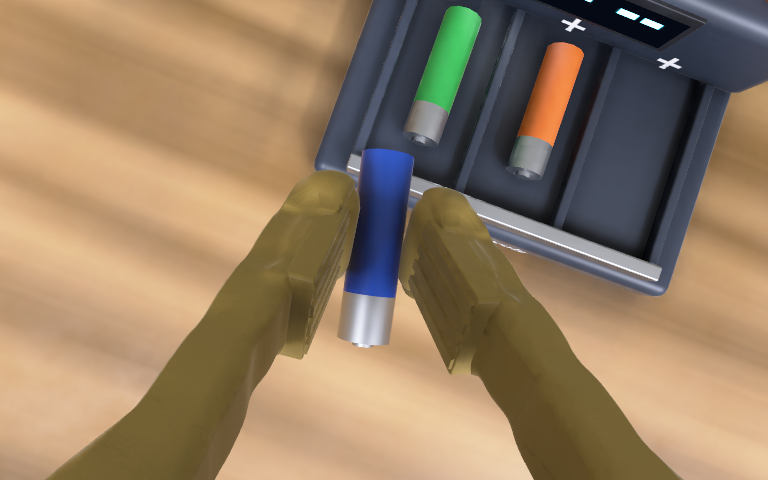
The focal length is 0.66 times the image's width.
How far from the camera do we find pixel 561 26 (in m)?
0.20

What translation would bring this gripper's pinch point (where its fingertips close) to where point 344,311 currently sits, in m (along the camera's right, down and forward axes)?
(-0.009, 0.021, -0.004)

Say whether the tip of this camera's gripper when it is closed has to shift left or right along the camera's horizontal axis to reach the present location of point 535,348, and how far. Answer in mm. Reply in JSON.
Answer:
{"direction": "right", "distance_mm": 29}

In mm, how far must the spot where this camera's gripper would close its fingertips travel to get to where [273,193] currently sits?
88

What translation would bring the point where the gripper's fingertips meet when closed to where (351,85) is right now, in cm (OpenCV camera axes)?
(-1.1, -5.5, 6.0)

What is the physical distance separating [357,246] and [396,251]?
1.0 cm

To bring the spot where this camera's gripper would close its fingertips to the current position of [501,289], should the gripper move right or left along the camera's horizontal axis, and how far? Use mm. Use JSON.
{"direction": "right", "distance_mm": 25}

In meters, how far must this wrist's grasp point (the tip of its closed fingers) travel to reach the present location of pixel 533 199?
0.09

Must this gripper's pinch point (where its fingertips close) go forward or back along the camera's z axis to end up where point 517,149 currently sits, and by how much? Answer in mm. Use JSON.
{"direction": "forward", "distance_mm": 54}

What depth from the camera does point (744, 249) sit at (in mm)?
226

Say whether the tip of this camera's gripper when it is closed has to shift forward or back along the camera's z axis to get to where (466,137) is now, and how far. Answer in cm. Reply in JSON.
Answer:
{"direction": "forward", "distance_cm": 6.3}

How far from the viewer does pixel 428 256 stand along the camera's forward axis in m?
0.12

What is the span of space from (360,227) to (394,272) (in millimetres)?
14

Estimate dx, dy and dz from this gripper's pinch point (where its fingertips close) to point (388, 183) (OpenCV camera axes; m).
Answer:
(0.003, -0.011, -0.006)

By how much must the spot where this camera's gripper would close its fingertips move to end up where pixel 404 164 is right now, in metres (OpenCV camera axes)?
(0.007, -0.016, -0.004)

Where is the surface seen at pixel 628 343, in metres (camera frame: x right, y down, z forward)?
(0.104, 0.044, 0.221)

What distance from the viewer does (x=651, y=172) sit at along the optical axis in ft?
0.67

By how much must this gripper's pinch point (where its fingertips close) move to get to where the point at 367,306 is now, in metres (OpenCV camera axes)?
(-0.003, 0.020, -0.007)

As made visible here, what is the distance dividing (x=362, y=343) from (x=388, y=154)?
4.8cm

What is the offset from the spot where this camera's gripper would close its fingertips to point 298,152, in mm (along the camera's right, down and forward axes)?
(-34, -33, 76)
